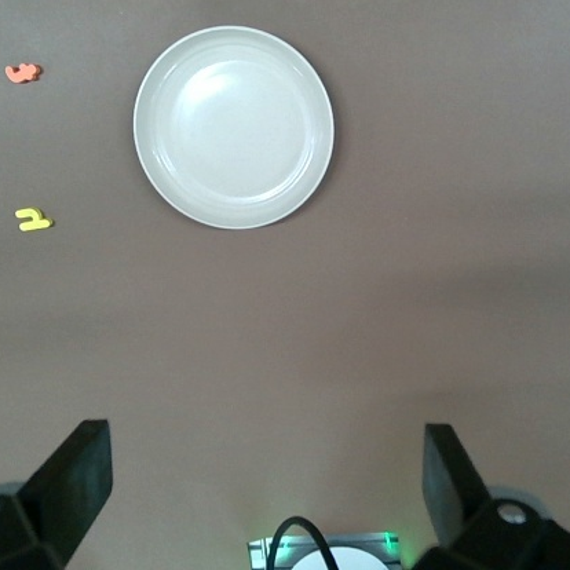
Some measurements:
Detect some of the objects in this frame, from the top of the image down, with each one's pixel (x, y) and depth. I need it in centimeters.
1. orange plastic piece: [25, 72]; 53.4 cm
2. white plate: [233, 127]; 54.8 cm

